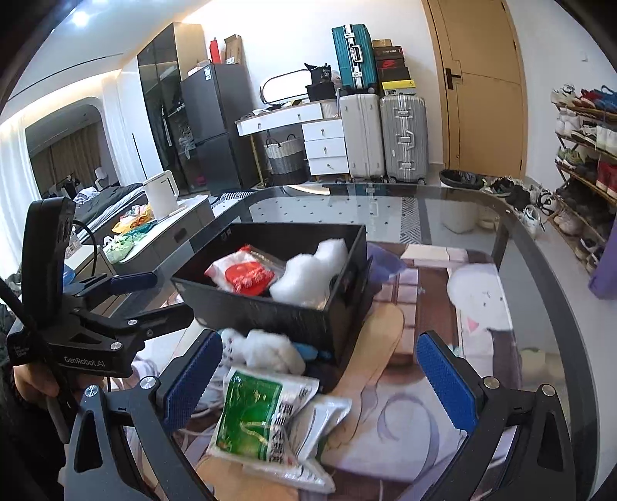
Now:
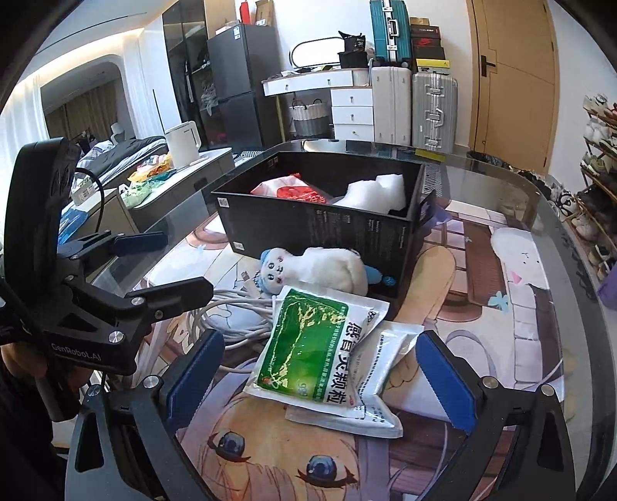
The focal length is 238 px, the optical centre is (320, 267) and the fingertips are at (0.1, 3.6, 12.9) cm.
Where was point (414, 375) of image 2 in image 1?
[352, 437]
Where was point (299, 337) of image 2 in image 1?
[244, 411]
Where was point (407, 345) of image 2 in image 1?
[338, 416]
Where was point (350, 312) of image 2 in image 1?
[284, 391]
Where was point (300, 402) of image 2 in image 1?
[248, 462]
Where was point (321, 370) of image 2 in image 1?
[262, 438]
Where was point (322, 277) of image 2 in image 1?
[260, 360]
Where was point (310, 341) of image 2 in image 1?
[252, 415]
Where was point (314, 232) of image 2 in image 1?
[253, 317]
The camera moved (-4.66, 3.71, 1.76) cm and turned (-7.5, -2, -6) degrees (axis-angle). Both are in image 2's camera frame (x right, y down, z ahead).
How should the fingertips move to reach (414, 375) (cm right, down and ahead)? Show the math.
Match in image 1: (352, 437)
Lens distortion: too large to triangulate
Estimated depth ≈ 13.6 cm
Right of the camera ≈ 6.2 cm
Down from the camera ≈ 7.2 cm
Offset = (right, down, depth) - fingertips = (6.2, 7.2, 13.6) - (0.1, 3.6, 12.9) = (6.1, 3.6, 0.7) cm
Would closing now pinch that exact spot? no
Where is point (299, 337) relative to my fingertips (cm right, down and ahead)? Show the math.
Match in image 1: (244, 411)
Lens distortion: too large to triangulate
Estimated depth ≈ 13.5 cm
Right of the camera = (x - centre x) · depth / focal length = (299 - 320) · 13.5 / 238 = -1.2 cm
Down from the camera = (y - centre y) · depth / focal length = (337 - 267) · 13.5 / 238 = 4.0 cm
Offset = (right, down, depth) - fingertips = (-1.2, 4.0, 13.5) - (0.1, 3.6, 12.9) = (-1.3, 0.4, 0.6) cm
Would closing now pinch that exact spot? yes
